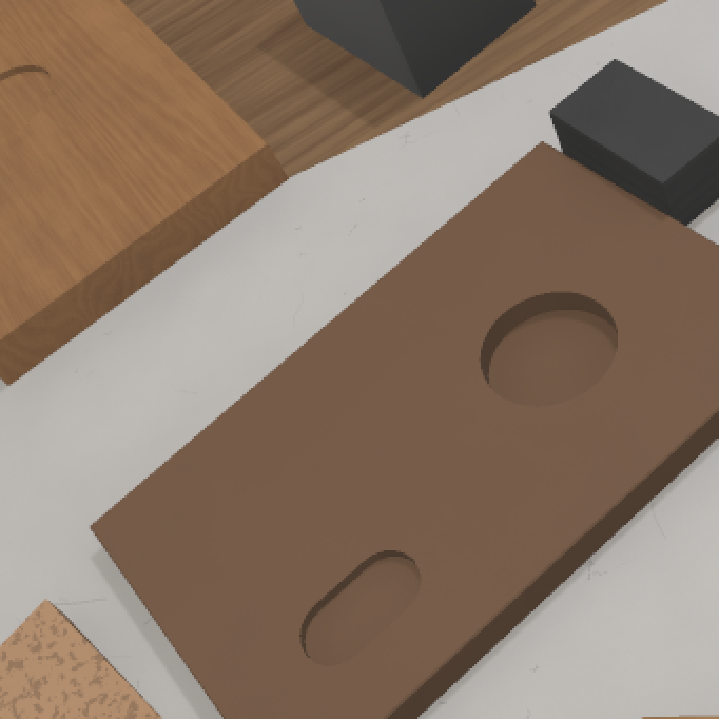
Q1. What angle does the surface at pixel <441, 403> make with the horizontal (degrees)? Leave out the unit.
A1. 0

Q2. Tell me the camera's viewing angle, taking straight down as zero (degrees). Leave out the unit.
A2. 42

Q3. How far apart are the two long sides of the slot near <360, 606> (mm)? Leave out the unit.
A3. 21

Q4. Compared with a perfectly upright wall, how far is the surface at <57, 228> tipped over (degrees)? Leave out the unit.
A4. 90

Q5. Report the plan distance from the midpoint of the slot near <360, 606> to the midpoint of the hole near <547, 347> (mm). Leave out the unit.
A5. 93

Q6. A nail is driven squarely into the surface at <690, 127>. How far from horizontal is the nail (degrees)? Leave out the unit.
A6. 90

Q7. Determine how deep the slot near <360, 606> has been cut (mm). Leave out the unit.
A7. 4

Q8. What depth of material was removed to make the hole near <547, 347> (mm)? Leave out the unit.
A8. 9

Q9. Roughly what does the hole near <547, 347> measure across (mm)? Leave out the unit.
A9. 41

